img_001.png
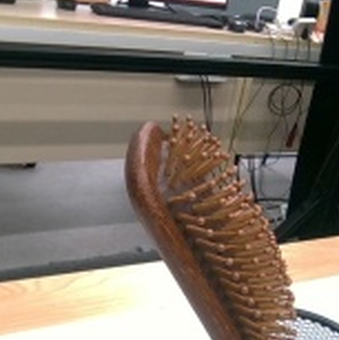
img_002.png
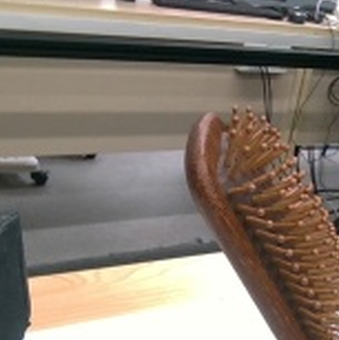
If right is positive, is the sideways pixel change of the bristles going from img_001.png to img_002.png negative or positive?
positive
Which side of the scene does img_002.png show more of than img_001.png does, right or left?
left
